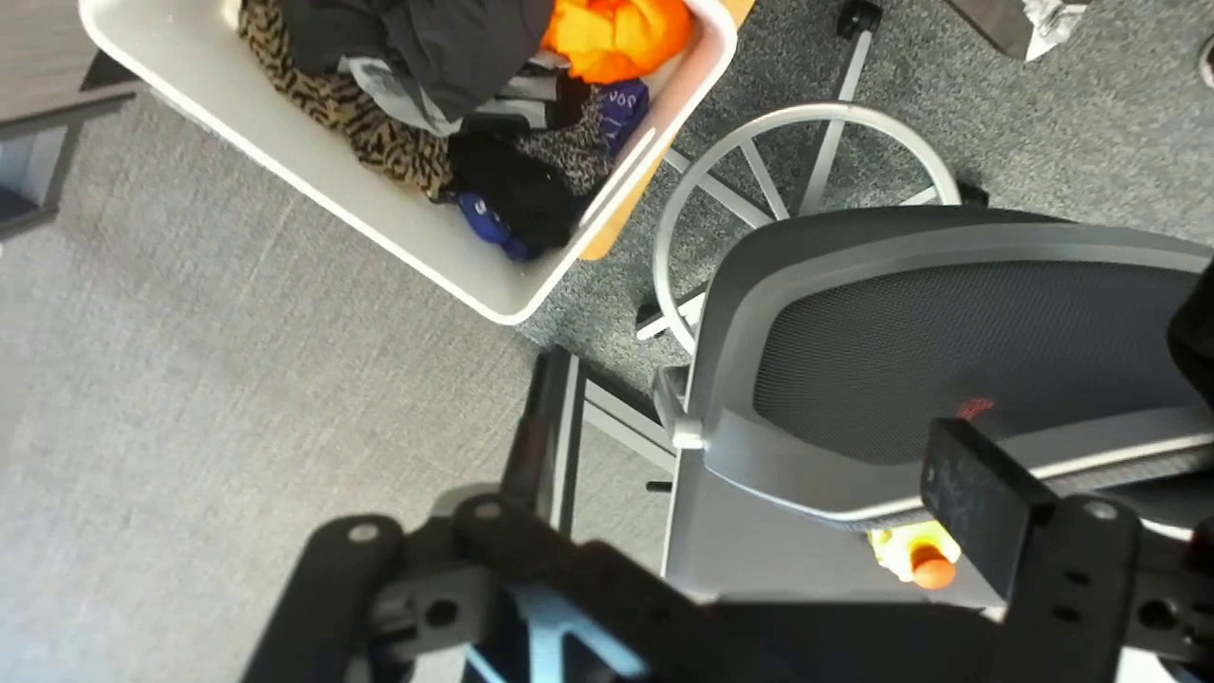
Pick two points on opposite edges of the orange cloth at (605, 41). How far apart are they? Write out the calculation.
True size: about 12.3 cm
Opposite edges: (542, 41), (687, 41)
Apparent size = 687 - 542 = 145 px
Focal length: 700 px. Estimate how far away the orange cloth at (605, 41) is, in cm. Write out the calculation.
Distance = focal length * true size / apparent size = 700 * 12.3 / 145 = 59.4 cm
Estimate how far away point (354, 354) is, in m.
1.573
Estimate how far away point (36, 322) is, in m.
1.576
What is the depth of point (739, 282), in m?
0.600
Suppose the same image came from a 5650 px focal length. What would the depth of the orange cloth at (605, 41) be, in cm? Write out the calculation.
Distance = focal length * true size / apparent size = 5650 * 12.3 / 145 = 479.3 cm
